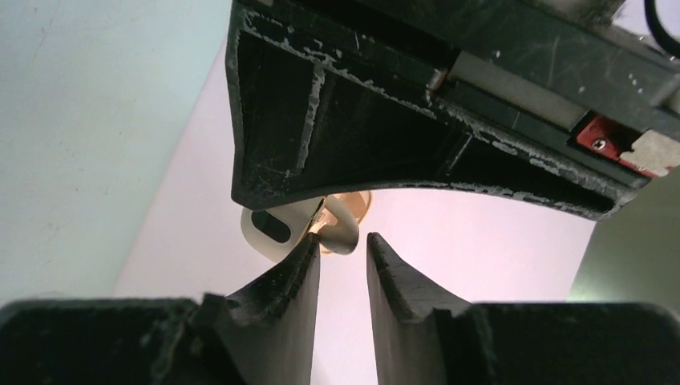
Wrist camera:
Comparing pixel (x=318, y=59) and pixel (x=364, y=296), the more distant object is pixel (x=364, y=296).
The range from the camera to pixel (x=527, y=112) is 7.2 centimetres.
In this image, the depth of pixel (x=176, y=26) is roughly 51.8 centimetres.
The distance from the camera to pixel (x=205, y=55) minus the distance to pixel (x=326, y=117) comes out to 56.3 centimetres.
The range from the camera to pixel (x=144, y=223) is 70.2 centimetres.
The distance separating pixel (x=326, y=117) and pixel (x=176, y=26) is roughly 53.6 centimetres.
